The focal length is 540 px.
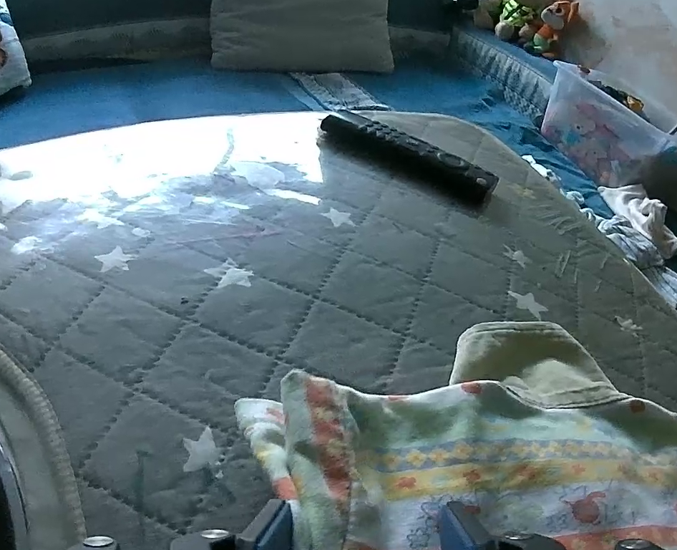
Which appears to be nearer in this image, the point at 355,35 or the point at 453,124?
the point at 453,124

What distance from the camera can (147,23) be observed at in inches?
57.32

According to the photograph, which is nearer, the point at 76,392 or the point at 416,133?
the point at 76,392

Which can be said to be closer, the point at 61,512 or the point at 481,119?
the point at 61,512

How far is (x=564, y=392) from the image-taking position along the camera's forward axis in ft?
0.848

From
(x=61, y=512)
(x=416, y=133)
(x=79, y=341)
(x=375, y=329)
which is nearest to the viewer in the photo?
(x=61, y=512)

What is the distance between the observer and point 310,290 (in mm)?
312

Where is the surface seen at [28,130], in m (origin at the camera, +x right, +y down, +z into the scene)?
(-0.724, -0.375, 1.076)

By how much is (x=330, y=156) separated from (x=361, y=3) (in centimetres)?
140.4

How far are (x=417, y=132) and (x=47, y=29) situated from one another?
1.380 m

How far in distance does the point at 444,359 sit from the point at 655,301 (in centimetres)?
23.7

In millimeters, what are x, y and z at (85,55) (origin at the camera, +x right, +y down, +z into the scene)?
(-766, -707, 1405)

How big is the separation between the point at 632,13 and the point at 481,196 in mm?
1457

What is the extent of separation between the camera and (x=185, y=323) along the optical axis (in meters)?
0.274

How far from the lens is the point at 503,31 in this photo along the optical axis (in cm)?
169.6

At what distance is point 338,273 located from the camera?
330 mm

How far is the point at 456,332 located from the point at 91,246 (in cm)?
23.1

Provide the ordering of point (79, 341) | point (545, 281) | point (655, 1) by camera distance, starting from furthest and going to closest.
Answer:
1. point (655, 1)
2. point (545, 281)
3. point (79, 341)

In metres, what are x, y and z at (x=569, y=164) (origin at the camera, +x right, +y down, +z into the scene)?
(0.628, -0.330, 1.364)

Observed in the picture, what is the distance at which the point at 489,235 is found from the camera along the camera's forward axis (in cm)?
40.3

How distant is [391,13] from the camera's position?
68.56 inches

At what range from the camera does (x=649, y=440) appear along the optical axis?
24.5 centimetres

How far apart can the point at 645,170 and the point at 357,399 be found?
129.1 cm
